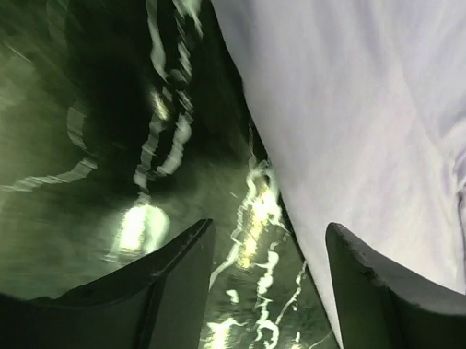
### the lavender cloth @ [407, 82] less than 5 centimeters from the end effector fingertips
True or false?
false

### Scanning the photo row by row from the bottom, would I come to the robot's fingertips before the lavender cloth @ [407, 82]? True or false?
true

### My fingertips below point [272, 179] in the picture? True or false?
true

